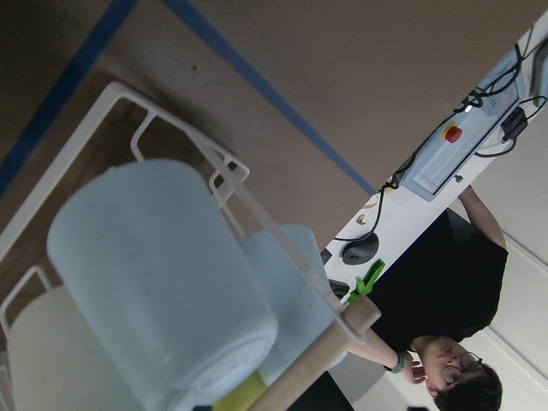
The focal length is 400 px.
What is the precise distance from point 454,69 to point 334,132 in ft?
0.564

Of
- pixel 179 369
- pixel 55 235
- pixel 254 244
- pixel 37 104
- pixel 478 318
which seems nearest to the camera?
pixel 179 369

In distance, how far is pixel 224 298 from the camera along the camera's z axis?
6.20 inches

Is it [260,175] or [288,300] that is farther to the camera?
[260,175]

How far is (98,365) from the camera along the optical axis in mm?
162

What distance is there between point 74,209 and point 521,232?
2394 millimetres

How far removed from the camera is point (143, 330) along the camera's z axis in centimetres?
14.7

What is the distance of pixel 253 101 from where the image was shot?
0.296m

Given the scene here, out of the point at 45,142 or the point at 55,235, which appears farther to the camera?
the point at 45,142

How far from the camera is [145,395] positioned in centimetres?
14.6

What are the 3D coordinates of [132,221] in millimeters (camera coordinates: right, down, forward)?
(-57, 7, 157)

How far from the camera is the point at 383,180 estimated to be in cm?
51.7

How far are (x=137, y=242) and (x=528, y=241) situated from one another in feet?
7.792

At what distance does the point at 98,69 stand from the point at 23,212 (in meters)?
0.100

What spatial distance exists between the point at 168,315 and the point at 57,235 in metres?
0.060

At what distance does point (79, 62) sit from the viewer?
20.6 cm

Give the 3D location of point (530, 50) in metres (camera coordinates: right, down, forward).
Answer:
(0.477, -0.288, 0.735)

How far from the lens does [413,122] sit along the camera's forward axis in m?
0.466

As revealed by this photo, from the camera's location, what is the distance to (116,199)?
0.159m

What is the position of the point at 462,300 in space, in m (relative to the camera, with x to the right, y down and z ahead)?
(0.615, 0.315, 1.297)

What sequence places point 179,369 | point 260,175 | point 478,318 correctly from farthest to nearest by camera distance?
1. point 478,318
2. point 260,175
3. point 179,369

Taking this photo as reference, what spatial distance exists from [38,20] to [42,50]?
1.4 cm

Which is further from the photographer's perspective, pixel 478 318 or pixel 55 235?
pixel 478 318
